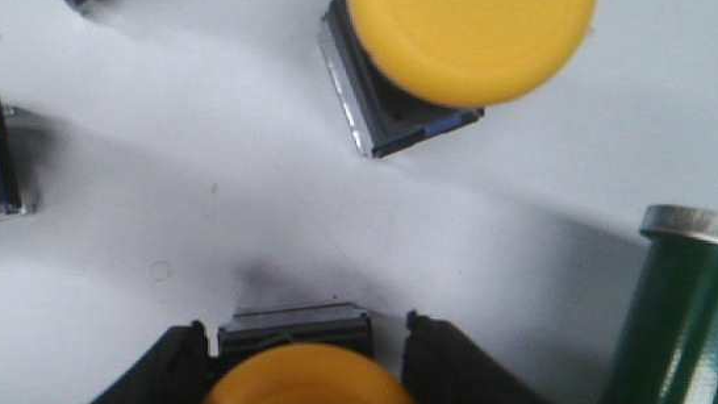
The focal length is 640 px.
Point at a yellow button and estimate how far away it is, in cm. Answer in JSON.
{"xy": [468, 16], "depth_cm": 9.8}
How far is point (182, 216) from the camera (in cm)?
17.1
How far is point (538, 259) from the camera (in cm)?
17.4
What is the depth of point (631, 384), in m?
0.112
